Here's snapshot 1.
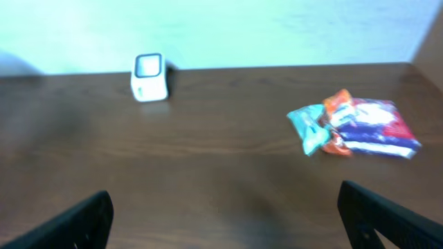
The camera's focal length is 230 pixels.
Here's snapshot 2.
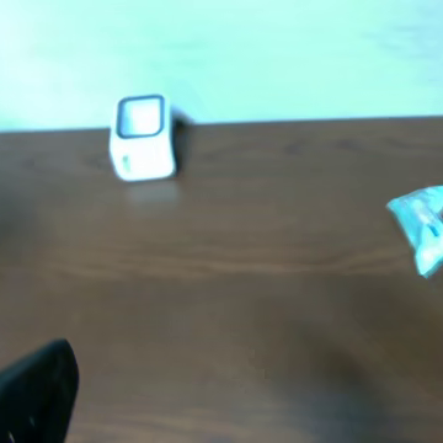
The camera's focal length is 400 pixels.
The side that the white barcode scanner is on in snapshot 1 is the left.
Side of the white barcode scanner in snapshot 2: left.
